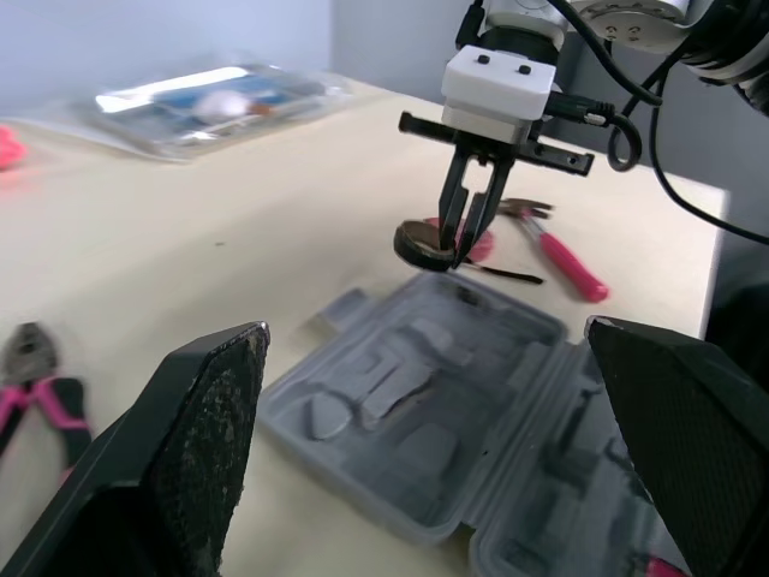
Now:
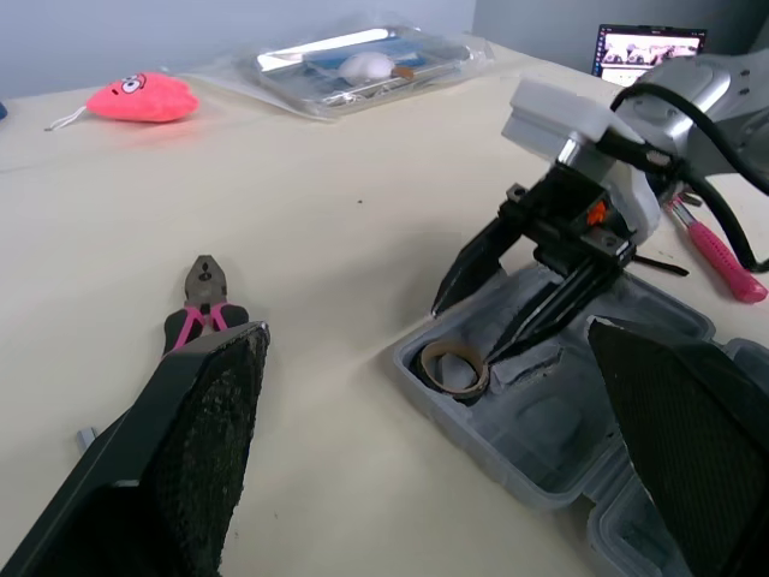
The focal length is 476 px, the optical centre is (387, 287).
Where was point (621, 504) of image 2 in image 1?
[500, 523]
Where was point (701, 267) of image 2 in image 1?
[553, 274]
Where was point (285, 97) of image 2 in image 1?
[131, 140]
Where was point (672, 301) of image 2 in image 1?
[530, 310]
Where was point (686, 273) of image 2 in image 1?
[541, 281]
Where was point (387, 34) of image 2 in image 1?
[242, 72]
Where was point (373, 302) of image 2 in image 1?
hidden
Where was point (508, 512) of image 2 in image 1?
[392, 557]
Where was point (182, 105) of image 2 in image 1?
[3, 152]
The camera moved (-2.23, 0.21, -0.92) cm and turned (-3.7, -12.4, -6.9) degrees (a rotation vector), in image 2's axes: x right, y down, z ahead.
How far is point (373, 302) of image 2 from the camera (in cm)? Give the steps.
Same point in image 1: hidden, so can't triangulate
Depth ≈ 32.3 cm
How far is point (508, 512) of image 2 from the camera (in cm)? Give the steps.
Same point in image 1: (392, 557)
Lens distortion: small
Corrected for the turn = (392, 557) rotated by (3.7, 12.4, 6.9) degrees = (464, 527)
Disparity in x = 464 − 508 = -44 px
Pixels from centre = 464 − 387 = 77 px
Depth = (focal length × move right − pixels from centre × move ahead) / disparity = (476 × (-2.23) − 77 × (-0.92)) / (-44) = (-1061.48 − (-70.84)) / (-44) = -990.64 / (-44) = 22.5 cm
